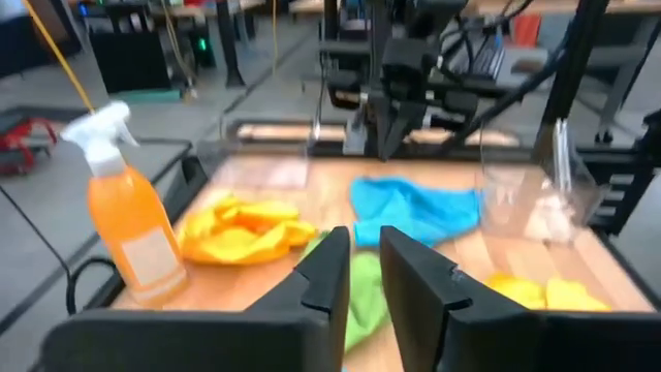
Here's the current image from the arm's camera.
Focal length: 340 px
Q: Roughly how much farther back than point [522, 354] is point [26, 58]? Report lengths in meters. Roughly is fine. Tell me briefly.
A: Subtracting the depth of point [522, 354] from that of point [26, 58] gives 4.44 m.
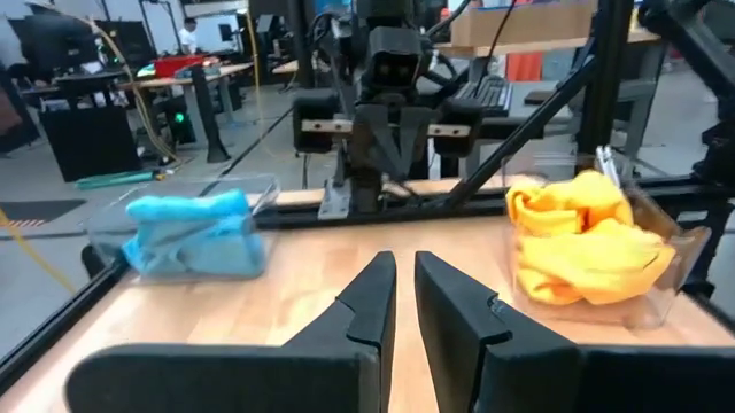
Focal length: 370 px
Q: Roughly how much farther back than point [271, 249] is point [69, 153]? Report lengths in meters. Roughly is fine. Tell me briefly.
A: Subtracting the depth of point [271, 249] from that of point [69, 153] gives 2.94 m.
